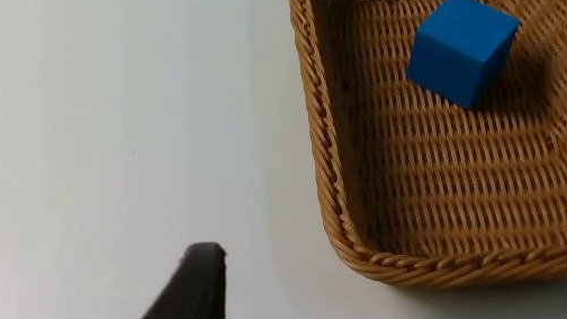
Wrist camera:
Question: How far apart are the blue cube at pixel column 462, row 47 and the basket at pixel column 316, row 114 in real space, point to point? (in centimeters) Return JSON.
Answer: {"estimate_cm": 11.3}

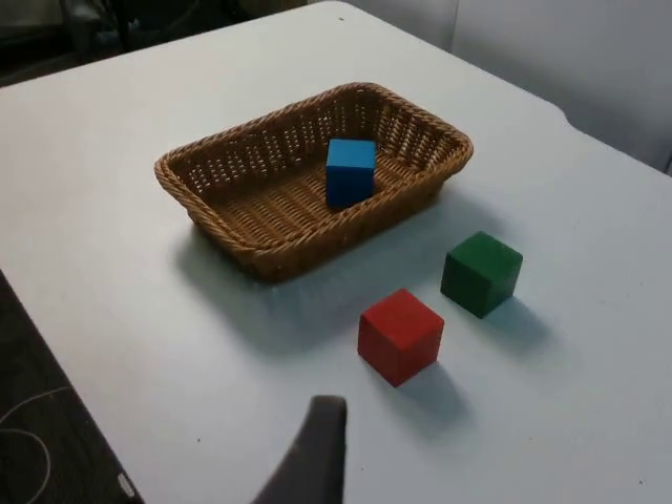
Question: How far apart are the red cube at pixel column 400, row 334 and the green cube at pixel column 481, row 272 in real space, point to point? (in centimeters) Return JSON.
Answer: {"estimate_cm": 10.6}

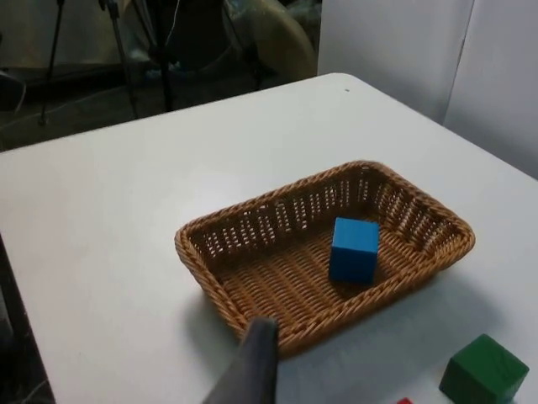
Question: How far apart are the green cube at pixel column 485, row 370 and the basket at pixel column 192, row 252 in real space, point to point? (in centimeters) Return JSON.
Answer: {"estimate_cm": 29.8}

